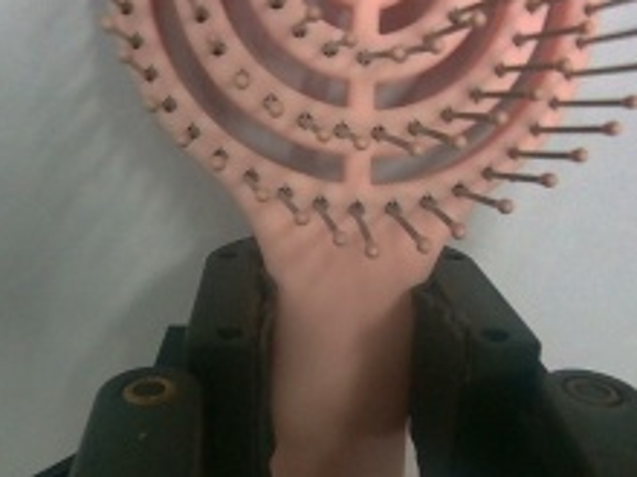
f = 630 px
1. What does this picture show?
A pink hairbrush with ball-tipped bristles is held by its handle between two dark gripper jaws, above a plain grey surface.
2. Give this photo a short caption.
Pink hairbrush in a robot gripper
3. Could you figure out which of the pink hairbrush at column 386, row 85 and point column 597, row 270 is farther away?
point column 597, row 270
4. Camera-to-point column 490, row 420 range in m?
0.074
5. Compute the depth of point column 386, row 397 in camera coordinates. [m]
0.087
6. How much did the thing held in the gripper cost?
I can't tell its price from the photo.
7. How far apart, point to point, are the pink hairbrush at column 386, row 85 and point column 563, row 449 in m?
0.046
